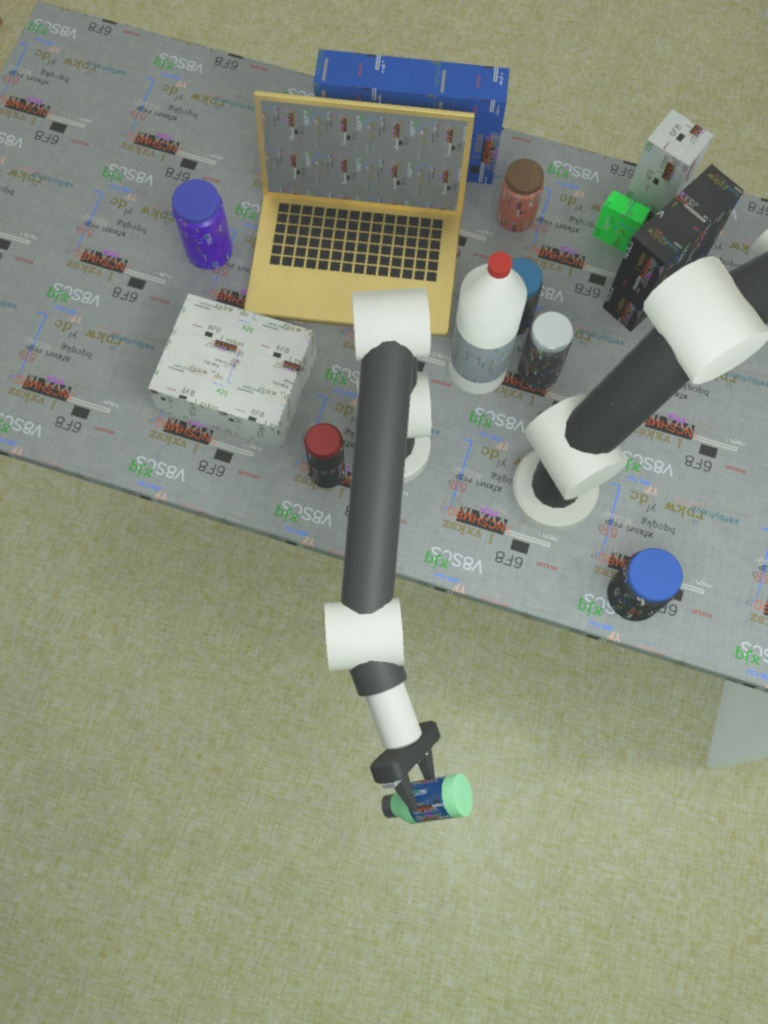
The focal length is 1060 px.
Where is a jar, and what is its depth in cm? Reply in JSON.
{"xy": [520, 195], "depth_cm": 160.9}
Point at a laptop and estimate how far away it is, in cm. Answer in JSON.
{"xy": [356, 205], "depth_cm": 170.3}
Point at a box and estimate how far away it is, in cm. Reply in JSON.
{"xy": [620, 220], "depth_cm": 163.0}
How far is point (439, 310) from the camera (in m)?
1.649
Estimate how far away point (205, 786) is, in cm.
219.7
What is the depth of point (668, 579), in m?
1.404
